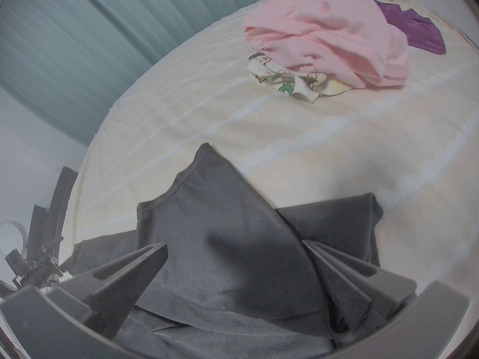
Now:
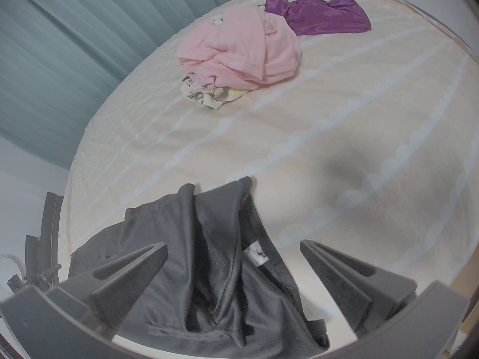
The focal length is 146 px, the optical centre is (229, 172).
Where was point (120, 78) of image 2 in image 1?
[153, 61]
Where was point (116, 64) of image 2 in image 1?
[150, 48]
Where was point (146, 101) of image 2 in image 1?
[188, 81]
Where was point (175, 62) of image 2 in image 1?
[225, 44]
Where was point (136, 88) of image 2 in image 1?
[173, 69]
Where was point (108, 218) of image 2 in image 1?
[124, 221]
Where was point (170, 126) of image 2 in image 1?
[230, 114]
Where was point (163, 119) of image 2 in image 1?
[216, 103]
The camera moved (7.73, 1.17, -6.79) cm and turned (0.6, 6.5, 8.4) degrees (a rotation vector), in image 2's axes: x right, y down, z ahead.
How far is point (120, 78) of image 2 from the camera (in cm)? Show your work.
Match in image 1: (153, 61)
Lens distortion: too large to triangulate
Estimated depth ≈ 103.6 cm
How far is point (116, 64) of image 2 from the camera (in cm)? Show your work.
Match in image 1: (150, 48)
Lens distortion: too large to triangulate
Estimated depth ≈ 92.1 cm
